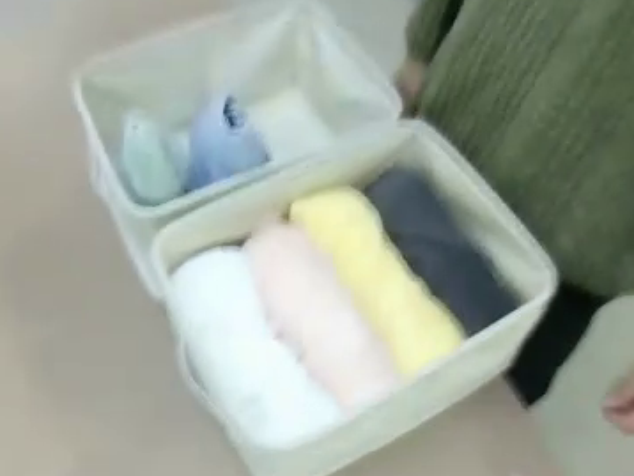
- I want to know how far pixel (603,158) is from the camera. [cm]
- I'd say 54.3 centimeters.
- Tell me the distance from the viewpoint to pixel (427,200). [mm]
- It's about 609 millimeters away.
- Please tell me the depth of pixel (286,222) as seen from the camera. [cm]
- I'd estimate 61.3 centimeters.
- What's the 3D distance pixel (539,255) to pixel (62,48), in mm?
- Approximately 715 millimeters.
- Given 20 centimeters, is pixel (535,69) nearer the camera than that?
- nope
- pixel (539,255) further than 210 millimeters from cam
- yep
